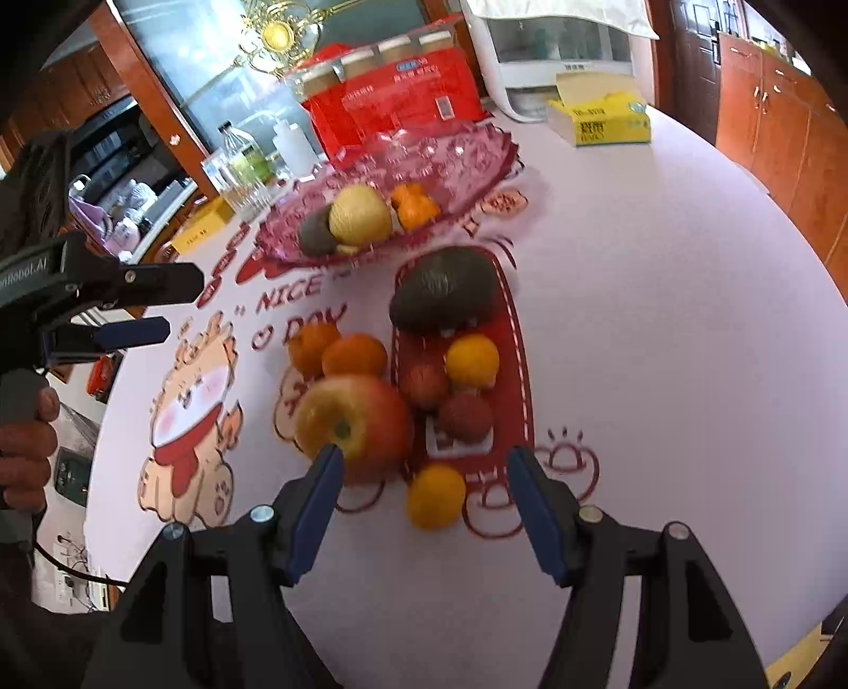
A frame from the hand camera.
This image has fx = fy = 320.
### If this picture were rotated 90 degrees clockwise, which of the red-yellow apple or the dark avocado would be further left?
The red-yellow apple

### If someone looks at a mirrored copy of this photo, which side, right or left, should they search for the yellow tissue box located at (x=599, y=125)?
Left

